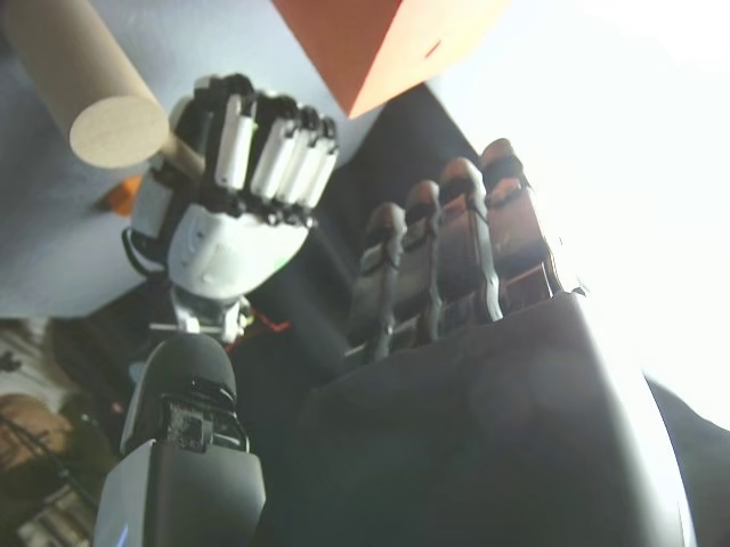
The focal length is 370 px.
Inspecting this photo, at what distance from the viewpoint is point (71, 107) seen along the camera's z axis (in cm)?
14.1

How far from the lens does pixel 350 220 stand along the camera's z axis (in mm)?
821
